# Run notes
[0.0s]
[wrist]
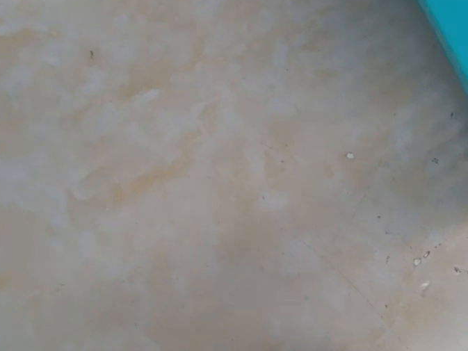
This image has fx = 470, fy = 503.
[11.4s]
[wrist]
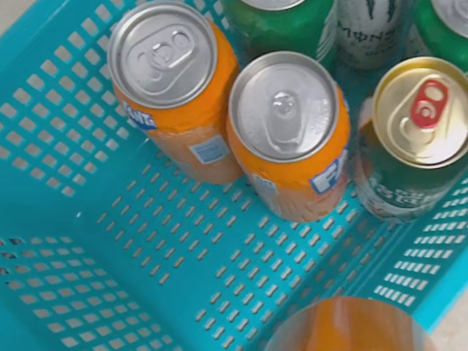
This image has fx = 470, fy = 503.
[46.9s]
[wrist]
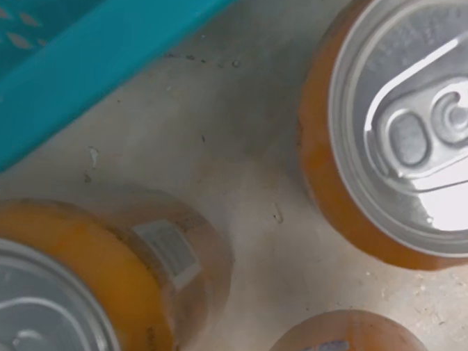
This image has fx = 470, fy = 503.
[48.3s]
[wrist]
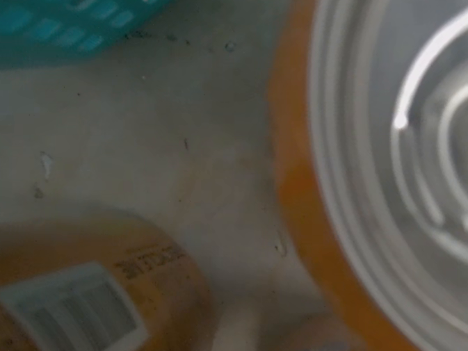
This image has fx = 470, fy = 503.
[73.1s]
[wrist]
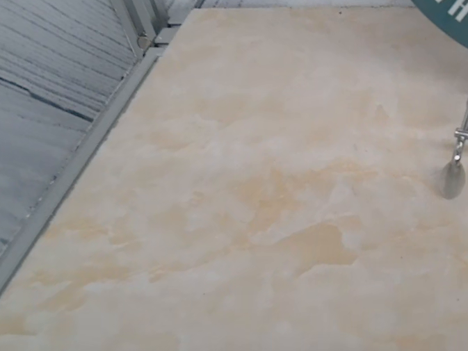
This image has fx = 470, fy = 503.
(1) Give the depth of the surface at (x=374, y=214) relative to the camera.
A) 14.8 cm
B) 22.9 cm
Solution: B
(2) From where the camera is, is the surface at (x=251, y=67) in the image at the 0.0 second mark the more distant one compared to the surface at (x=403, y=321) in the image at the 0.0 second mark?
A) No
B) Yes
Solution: B
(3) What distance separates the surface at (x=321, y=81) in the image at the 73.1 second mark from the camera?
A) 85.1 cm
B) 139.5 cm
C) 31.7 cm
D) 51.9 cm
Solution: C
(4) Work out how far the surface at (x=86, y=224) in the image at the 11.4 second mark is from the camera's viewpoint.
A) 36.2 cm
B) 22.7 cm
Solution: A
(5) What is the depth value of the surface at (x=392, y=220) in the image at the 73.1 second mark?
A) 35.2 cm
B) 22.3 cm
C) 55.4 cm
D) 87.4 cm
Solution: B
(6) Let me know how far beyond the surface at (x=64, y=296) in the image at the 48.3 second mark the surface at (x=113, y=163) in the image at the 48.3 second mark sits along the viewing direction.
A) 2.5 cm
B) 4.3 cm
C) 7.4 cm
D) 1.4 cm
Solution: C
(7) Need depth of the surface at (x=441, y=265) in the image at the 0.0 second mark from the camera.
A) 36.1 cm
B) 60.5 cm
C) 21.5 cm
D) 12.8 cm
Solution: C
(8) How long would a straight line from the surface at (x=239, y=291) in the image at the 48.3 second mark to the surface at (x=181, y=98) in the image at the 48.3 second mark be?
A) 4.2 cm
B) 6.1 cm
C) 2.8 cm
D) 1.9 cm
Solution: B
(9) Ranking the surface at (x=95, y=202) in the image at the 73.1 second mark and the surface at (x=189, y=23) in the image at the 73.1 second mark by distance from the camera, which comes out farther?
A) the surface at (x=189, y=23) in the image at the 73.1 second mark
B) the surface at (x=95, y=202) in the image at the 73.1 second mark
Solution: A
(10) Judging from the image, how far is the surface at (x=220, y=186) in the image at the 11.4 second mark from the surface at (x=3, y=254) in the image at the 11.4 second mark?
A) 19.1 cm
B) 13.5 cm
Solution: B
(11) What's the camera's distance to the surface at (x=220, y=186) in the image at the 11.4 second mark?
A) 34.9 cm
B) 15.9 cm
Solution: A
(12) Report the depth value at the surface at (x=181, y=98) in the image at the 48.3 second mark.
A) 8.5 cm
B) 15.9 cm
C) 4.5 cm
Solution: B
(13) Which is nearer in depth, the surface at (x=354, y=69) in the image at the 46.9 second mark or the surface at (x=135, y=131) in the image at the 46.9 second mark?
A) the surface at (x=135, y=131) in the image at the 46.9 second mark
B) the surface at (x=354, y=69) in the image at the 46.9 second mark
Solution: B
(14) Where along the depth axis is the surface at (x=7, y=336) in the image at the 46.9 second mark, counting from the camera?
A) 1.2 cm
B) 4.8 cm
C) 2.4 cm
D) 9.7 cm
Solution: D
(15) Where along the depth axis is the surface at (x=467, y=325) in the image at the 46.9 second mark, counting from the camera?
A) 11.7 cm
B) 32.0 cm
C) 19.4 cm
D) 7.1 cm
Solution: C
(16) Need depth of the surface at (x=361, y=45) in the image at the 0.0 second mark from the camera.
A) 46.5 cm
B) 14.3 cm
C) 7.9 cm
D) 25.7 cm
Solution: D
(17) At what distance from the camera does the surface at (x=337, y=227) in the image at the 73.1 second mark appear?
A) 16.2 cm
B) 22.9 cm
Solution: B
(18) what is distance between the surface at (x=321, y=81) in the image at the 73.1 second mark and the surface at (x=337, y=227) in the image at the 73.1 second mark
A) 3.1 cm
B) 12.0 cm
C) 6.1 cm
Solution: B
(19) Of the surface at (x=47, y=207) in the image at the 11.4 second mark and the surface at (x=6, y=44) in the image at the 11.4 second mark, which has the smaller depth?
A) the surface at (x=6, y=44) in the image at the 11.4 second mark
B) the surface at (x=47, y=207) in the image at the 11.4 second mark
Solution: A
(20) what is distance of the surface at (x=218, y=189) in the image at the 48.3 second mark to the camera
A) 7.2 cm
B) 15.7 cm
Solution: B
